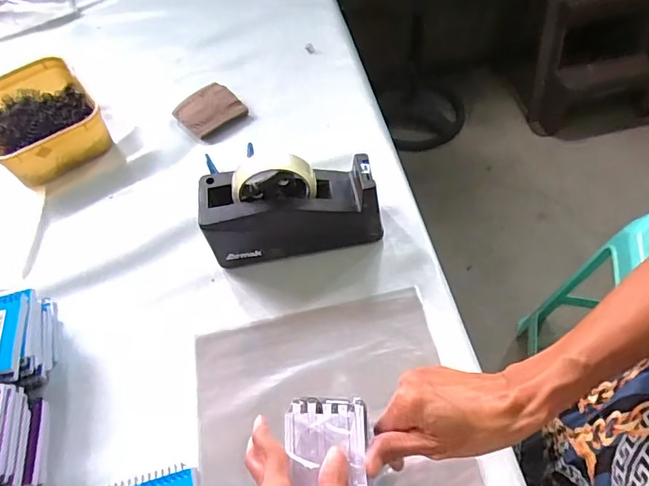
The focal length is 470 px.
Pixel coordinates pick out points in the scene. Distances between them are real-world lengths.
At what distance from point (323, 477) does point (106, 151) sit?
0.619 m

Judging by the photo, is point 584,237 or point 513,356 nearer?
point 513,356

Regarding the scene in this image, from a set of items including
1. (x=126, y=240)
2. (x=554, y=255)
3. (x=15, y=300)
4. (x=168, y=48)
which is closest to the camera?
(x=15, y=300)

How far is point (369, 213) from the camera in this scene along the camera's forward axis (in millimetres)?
544

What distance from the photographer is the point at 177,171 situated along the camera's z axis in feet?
2.297

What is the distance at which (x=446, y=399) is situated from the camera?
12.70 inches

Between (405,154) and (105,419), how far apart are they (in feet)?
5.100

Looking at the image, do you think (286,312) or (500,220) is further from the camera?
(500,220)

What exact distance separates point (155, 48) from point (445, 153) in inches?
47.58

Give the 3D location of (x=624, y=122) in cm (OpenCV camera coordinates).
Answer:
(117.9, -47.6, 185.9)

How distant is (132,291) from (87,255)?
13.5 cm

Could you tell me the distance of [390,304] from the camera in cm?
52.7

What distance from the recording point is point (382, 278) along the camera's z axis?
1.789 feet

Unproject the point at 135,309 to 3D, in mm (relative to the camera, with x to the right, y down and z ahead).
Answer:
(-227, 80, 568)

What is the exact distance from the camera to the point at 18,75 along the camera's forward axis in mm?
783

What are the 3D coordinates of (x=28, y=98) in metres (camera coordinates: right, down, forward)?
(-0.480, -0.234, 0.765)

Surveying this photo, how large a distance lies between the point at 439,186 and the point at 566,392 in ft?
4.830

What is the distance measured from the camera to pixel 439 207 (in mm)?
1666

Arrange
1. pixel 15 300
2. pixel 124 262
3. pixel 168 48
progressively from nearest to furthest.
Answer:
1. pixel 15 300
2. pixel 124 262
3. pixel 168 48

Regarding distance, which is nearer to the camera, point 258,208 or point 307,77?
point 258,208

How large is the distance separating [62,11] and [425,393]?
1119 millimetres

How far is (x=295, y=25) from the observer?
0.900 metres

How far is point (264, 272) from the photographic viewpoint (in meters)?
0.579
